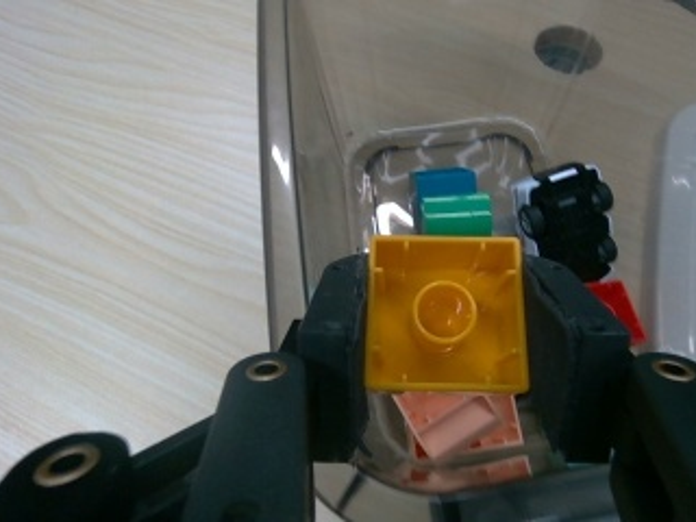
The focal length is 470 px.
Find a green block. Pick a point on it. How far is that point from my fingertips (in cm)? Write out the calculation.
Where the fingertips would meet: at (438, 288), depth: about 11.2 cm
Green block: at (455, 214), depth: about 23.1 cm
Ahead = object depth - fingertip depth = 23.1 - 11.2 = 11.9 cm
Right of the fingertips: about 1.8 cm
Down from the fingertips: about -2.9 cm
Total distance = sqrt(ahead^2 + right^2 + down^2) = sqrt(11.9^2 + 1.8^2 + (-2.9)^2) = 12.4 cm
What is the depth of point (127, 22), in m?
0.36
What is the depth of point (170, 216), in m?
0.28
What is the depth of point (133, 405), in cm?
23.4
